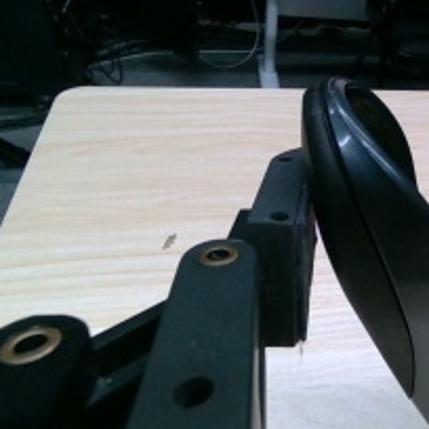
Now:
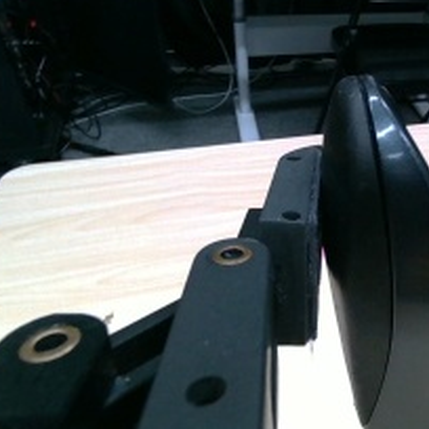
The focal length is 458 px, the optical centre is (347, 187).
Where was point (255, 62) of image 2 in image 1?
[284, 22]
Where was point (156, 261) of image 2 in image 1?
[216, 191]
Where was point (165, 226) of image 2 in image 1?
[222, 158]
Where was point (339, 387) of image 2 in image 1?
hidden
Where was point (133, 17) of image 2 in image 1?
out of view
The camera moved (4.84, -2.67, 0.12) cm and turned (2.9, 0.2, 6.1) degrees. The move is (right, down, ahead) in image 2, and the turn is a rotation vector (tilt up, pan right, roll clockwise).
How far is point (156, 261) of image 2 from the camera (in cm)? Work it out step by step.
Same point in image 1: (216, 191)
Lens distortion: small
With the camera's turn undone = (216, 191) rotated by (-2.9, -0.2, -6.1) degrees = (216, 228)
Disparity in x = 216 - 156 = 60 px
Pixels from centre = 216 - 347 = -131 px
Depth = (focal length × move right - pixels from centre × move ahead) / disparity = (458 × 4.84 - (-131) × 0.12) / 60 = (2216.72 - (-15.72)) / 60 = 2232.44 / 60 = 37.2 cm
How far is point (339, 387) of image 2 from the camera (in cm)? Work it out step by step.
Same point in image 1: hidden, so can't triangulate
Depth by eye ≈ 29.5 cm
